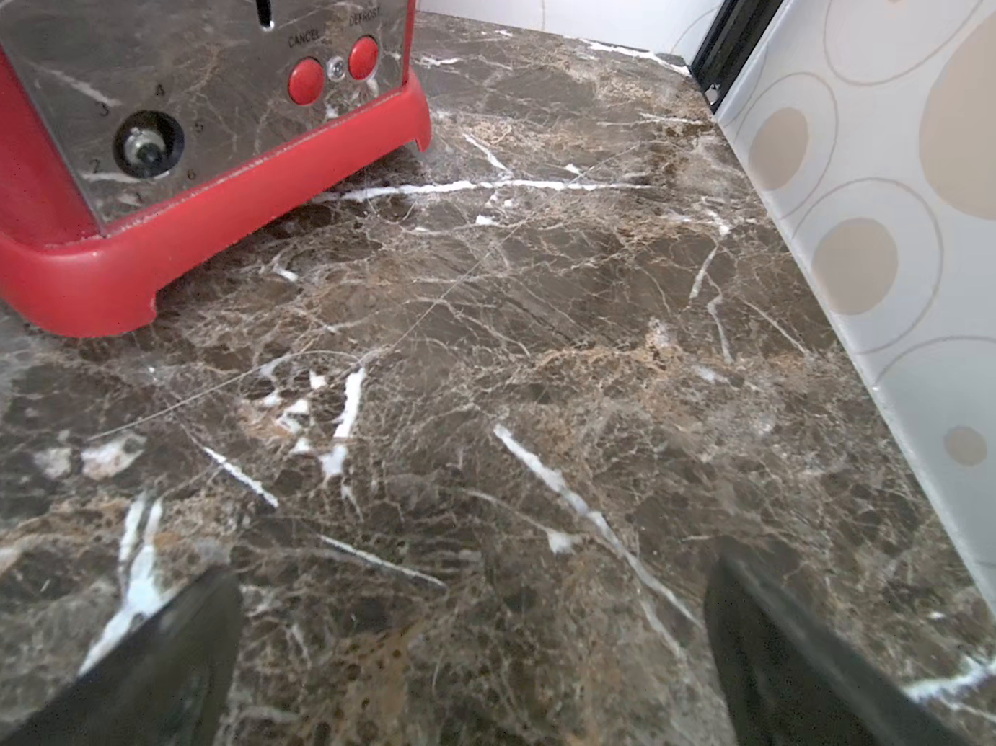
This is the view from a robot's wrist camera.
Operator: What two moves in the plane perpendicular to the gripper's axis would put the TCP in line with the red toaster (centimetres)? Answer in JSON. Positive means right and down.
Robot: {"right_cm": -9.3, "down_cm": -8.5}
